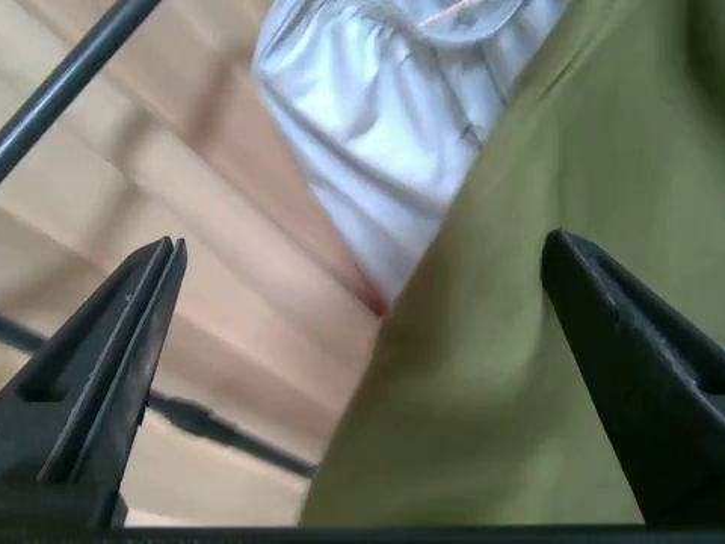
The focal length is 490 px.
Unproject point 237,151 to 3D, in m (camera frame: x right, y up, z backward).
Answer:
(-0.159, 0.153, -0.616)

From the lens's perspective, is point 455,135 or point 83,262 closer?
point 83,262

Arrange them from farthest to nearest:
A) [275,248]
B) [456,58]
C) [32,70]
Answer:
[275,248]
[456,58]
[32,70]

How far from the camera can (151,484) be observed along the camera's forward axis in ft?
2.426

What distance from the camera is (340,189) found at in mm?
697

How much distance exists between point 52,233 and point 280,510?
2.344 feet

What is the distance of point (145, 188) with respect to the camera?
58.9 centimetres

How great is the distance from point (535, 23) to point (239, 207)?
1.381ft

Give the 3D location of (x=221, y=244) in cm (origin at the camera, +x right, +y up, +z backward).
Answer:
(-20.0, 4.0, -68.4)

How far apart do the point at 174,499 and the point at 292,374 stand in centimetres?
27.6

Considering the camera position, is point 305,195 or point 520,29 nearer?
point 520,29

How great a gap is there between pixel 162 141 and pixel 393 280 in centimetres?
43.1

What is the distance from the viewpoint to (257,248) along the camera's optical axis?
2.378 ft

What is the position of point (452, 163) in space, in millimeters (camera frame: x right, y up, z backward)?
(119, 146, -674)

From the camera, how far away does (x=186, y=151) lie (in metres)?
0.595

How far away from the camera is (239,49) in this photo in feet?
1.917

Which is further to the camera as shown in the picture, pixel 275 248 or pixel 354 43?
pixel 275 248

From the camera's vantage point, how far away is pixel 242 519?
0.909 meters

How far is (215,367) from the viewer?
73.4cm

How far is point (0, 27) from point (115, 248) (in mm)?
248

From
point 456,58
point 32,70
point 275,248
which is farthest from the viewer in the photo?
point 275,248

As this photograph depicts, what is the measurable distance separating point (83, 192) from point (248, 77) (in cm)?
23.9

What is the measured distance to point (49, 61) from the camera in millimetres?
480
